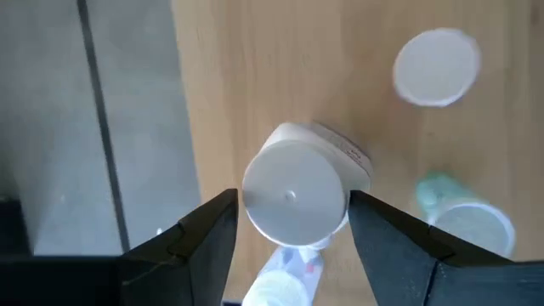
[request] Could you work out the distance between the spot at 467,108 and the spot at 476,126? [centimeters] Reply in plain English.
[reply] About 1.1 centimeters.
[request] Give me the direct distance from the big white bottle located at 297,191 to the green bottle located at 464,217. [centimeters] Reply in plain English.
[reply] Straight line: 6.2 centimeters.
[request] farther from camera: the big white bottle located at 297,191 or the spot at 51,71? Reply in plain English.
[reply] Looks like the spot at 51,71.
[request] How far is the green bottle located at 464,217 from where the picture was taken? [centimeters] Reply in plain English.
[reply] 10.0 centimeters from the camera.
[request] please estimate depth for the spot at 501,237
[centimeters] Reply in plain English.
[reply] Depth: 9.7 centimeters.
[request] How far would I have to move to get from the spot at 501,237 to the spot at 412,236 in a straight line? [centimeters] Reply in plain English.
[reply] Roughly 5.5 centimeters in a straight line.
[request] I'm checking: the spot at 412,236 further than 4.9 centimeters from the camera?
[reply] Yes
